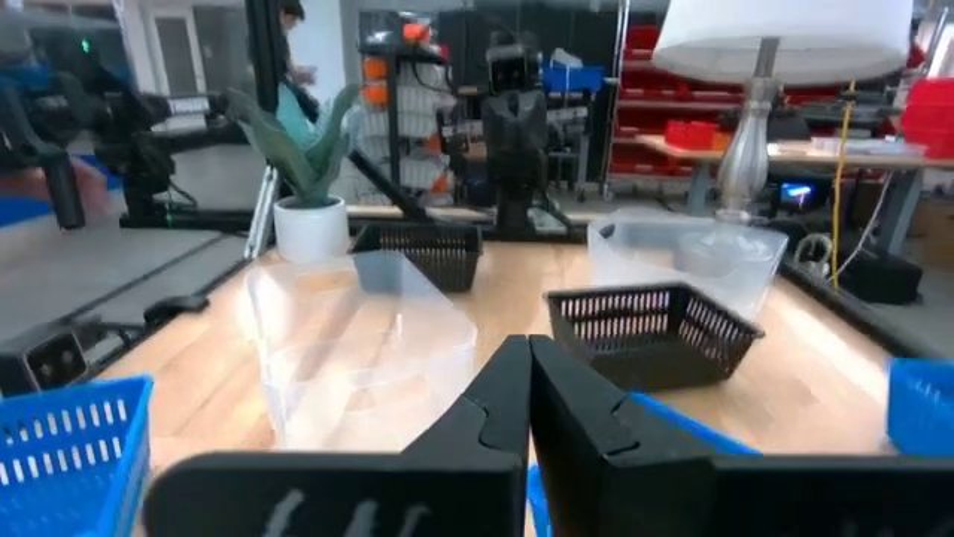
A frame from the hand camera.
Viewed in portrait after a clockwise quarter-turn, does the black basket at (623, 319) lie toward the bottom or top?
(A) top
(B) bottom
(B) bottom
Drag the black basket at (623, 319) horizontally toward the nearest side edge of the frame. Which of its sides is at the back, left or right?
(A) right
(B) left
(B) left
